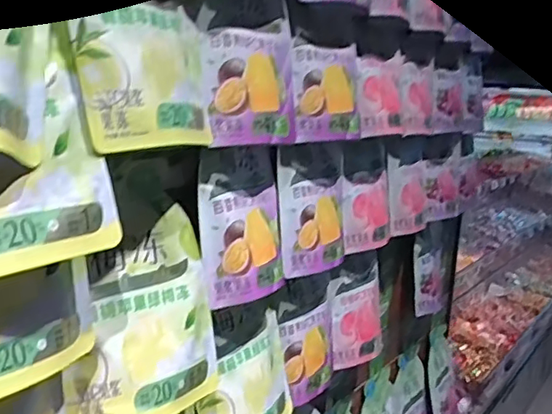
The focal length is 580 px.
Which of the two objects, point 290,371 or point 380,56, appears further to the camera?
point 380,56

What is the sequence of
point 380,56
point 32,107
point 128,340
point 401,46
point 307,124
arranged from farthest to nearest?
point 401,46 → point 380,56 → point 307,124 → point 128,340 → point 32,107

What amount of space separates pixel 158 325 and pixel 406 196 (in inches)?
19.94

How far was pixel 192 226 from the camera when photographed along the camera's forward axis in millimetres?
472

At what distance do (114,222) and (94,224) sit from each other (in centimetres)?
1.4

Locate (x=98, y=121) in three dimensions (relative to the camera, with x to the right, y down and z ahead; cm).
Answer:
(-11.0, -5.3, 35.6)

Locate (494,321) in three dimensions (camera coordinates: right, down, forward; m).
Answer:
(0.942, 0.494, 2.495)

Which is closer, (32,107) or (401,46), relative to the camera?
(32,107)

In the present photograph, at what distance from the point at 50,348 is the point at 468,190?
3.002 ft

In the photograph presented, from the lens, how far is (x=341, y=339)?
721mm

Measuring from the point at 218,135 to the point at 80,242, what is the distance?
0.566ft

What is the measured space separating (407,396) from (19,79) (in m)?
0.830

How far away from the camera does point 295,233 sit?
58.9cm

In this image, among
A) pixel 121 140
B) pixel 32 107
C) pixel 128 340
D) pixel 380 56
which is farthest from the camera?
pixel 380 56

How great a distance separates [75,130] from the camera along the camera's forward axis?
34.7 cm

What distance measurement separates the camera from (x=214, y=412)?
0.507 meters

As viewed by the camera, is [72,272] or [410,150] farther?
[410,150]

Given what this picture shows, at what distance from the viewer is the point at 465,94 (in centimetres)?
104.1

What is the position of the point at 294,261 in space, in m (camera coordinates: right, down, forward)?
(0.019, 0.056, 0.588)

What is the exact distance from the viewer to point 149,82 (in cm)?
38.3

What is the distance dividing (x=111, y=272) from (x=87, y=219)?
0.298 feet

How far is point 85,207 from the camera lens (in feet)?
1.122

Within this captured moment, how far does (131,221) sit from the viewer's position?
1.429 ft
